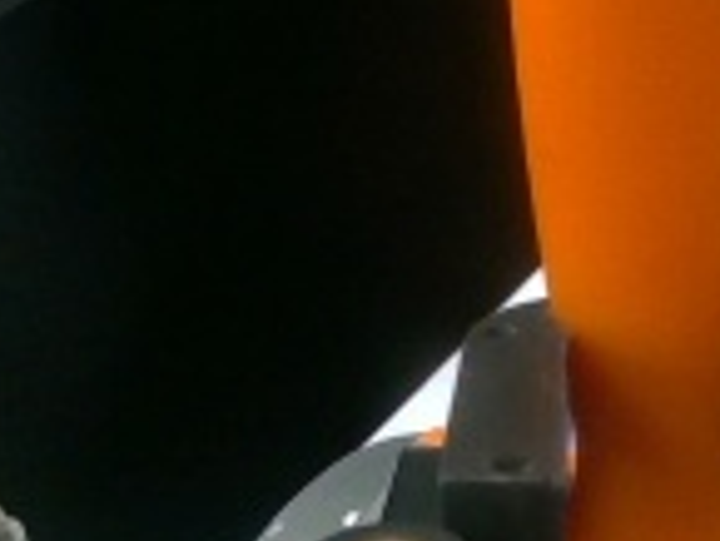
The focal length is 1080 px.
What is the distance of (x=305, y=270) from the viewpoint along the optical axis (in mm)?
1088

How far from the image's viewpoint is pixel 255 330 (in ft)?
3.502

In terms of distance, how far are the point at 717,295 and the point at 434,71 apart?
1085 millimetres

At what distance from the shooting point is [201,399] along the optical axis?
1046mm

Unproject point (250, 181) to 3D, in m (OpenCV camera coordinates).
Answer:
(-0.097, -0.084, 1.072)

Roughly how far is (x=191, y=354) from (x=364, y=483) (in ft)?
1.641

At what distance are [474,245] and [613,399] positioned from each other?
3.526 feet

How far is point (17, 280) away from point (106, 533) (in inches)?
9.22

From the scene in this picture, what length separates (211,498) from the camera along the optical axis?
41.11 inches

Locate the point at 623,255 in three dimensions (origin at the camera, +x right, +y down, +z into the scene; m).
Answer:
(0.022, -0.001, 0.089)

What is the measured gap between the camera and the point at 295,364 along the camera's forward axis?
108.2cm

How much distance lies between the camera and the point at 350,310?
110.5 cm

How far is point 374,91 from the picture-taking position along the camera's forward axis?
1.124 meters

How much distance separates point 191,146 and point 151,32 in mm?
106

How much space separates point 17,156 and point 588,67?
3.147 ft

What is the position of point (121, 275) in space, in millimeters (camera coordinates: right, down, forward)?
(-205, 6, 1022)

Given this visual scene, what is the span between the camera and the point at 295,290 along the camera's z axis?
108.5cm

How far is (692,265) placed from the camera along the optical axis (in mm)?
87
